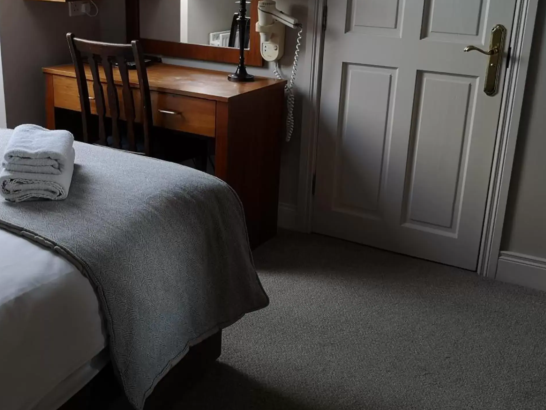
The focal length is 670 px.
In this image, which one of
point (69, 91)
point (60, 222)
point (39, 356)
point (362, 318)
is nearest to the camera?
point (39, 356)

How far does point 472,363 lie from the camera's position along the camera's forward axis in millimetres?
2404

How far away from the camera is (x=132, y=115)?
9.39 feet

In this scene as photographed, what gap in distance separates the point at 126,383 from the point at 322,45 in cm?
199

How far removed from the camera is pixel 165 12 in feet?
11.2

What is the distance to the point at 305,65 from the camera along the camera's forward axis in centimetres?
314

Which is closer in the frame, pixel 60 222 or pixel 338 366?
pixel 60 222

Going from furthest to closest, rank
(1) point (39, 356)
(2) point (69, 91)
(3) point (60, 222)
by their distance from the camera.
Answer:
(2) point (69, 91) → (3) point (60, 222) → (1) point (39, 356)

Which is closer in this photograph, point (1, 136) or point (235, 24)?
point (1, 136)

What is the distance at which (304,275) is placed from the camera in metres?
2.96

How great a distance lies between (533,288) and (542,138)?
0.66 meters

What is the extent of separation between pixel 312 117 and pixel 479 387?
1456mm

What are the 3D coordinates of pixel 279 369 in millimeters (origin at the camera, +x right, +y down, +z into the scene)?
(20, 551, 2289)

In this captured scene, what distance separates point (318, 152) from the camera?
10.7ft

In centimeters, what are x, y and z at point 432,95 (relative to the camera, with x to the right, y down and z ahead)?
(69, -47, 293)

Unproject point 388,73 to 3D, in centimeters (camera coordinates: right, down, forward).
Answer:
(51, -58, 299)

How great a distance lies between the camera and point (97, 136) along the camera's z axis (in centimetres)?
334

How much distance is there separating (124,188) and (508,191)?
176cm

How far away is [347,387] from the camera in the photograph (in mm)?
2228

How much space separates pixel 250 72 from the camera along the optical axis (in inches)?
129

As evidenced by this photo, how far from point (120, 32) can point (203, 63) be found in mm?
555

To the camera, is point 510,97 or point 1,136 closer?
point 1,136

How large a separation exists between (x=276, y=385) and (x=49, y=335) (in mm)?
1010
